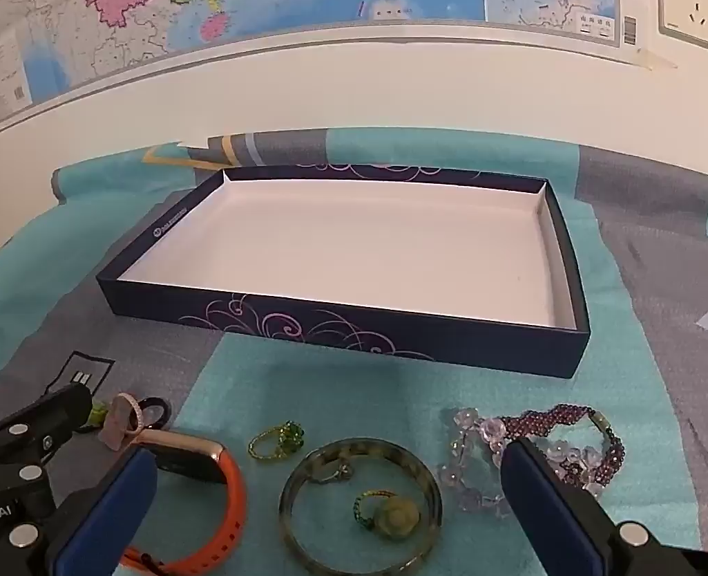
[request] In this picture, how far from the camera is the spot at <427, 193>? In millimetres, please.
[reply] 348 mm
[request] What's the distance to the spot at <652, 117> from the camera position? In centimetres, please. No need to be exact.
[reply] 33 cm
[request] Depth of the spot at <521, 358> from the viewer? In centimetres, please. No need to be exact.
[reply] 19 cm
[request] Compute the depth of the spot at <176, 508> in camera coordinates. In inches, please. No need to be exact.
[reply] 6 in
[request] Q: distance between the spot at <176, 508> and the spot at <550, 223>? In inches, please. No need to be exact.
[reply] 12 in
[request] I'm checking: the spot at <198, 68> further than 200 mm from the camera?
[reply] Yep
